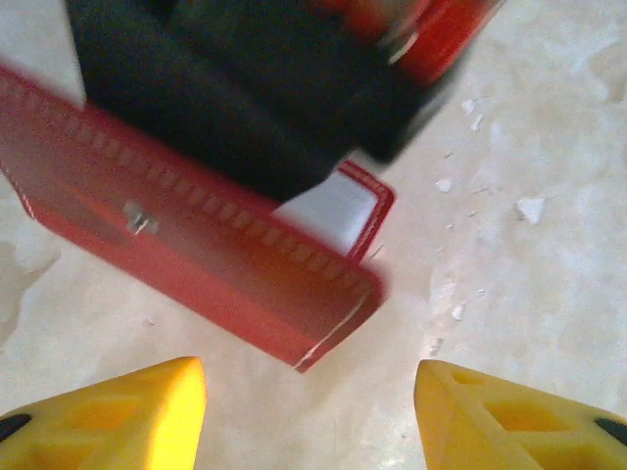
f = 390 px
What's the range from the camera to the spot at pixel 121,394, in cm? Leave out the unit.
7.1
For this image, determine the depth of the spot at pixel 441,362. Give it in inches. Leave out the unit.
3.4
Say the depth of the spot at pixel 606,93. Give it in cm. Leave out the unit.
20.6
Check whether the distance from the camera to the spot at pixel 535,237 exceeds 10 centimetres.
Yes.
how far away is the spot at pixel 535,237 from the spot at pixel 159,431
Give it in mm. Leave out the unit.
168
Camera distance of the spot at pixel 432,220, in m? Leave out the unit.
0.164
